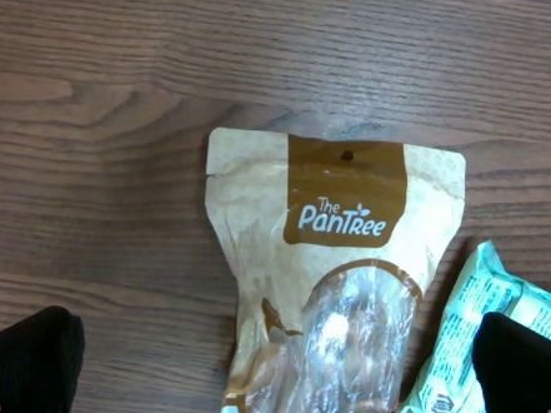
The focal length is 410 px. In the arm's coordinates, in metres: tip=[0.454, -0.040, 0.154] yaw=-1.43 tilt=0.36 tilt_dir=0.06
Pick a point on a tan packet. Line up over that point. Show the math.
Tan packet: at (336, 213)
Where the gripper would land: (264, 232)
Offset right in the picture ≈ 0.039 m
Offset up in the picture ≈ 0.009 m
Picture right, in the arm's axes = (cos(yaw), sin(yaw)) = (cos(-1.43), sin(-1.43)) = (0.140, -0.990)
Picture up, in the arm's axes = (-sin(yaw), cos(yaw)) = (0.990, 0.140)
Move = offset right × picture right + offset up × picture up = 0.039 × (0.140, -0.990) + 0.009 × (0.990, 0.140) = (0.014, -0.037) m
Target = tip + move = (0.454, -0.040) + (0.014, -0.037) = (0.468, -0.077) m
Length of the move = √(0.014² + (-0.037)²) = 0.040 m
Already lined up (within 0.02 m)? 0.040 ≥ 0.02, so no
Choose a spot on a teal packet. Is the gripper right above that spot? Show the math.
Teal packet: at (489, 289)
Where the gripper would land: (264, 232)
Offset right in the picture ≈ 0.130 m
Offset up in the picture ≈ -0.037 m
Picture right, in the arm's axes = (cos(yaw), sin(yaw)) = (cos(-1.43), sin(-1.43)) = (0.140, -0.990)
Picture up, in the arm's axes = (-sin(yaw), cos(yaw)) = (0.990, 0.140)
Move = offset right × picture right + offset up × picture up = 0.130 × (0.140, -0.990) + (-0.037) × (0.990, 0.140) = (-0.018, -0.134) m
Target = tip + move = (0.454, -0.040) + (-0.018, -0.134) = (0.436, -0.174) m
Length of the move = √((-0.018)² + (-0.134)²) = 0.135 m
Lined up (within 0.02 m)? 0.135 ≥ 0.02, so no
